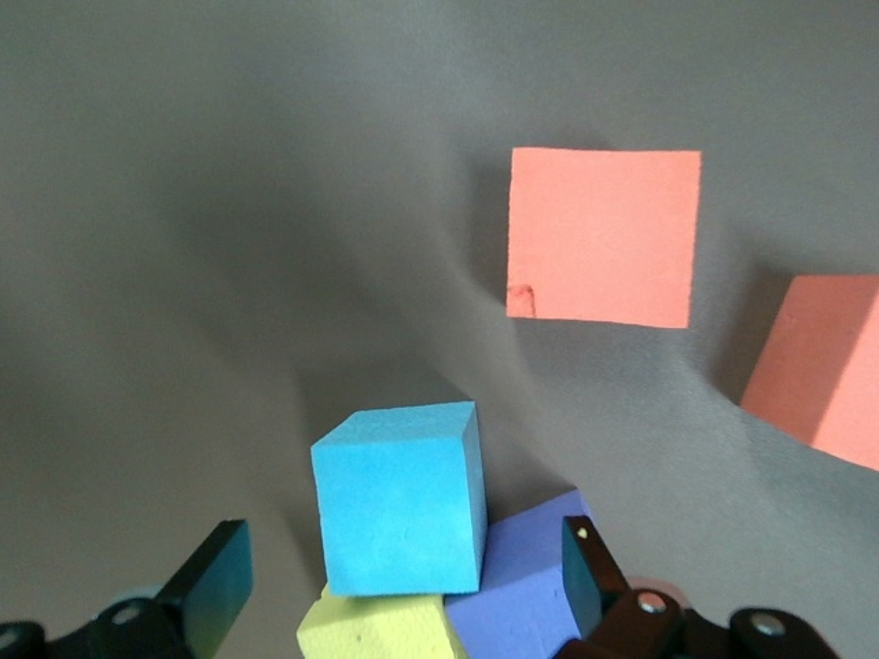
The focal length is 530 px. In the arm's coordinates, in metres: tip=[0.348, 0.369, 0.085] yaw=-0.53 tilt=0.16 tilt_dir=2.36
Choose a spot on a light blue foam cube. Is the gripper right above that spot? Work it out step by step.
Light blue foam cube: at (400, 501)
Going straight down, the gripper lands at: (425, 487)
Offset right in the picture ≈ -0.009 m
Offset up in the picture ≈ -0.006 m
Picture right, in the arm's axes = (cos(yaw), sin(yaw)) = (cos(-0.53), sin(-0.53)) = (0.863, -0.506)
Picture up, in the arm's axes = (-sin(yaw), cos(yaw)) = (0.506, 0.863)
Move = offset right × picture right + offset up × picture up = -0.009 × (0.863, -0.506) + (-0.006) × (0.506, 0.863) = (-0.011, -0.001) m
Target = tip + move = (0.348, 0.369) + (-0.011, -0.001) = (0.337, 0.368) m
Distance to move = √((-0.011)² + (-0.001)²) = 0.011 m
Lined up (within 0.02 m)? 0.011 < 0.02, so yes
